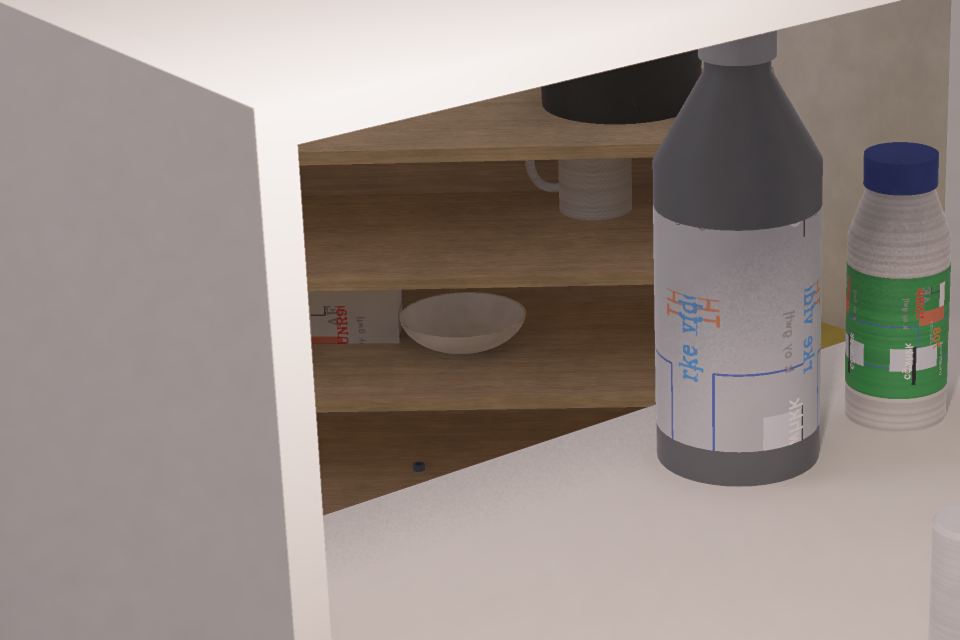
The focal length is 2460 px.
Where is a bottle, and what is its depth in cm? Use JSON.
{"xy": [898, 293], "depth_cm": 99.3}
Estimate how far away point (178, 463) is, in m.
0.645
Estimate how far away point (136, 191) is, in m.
0.625
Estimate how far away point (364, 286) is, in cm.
248.4
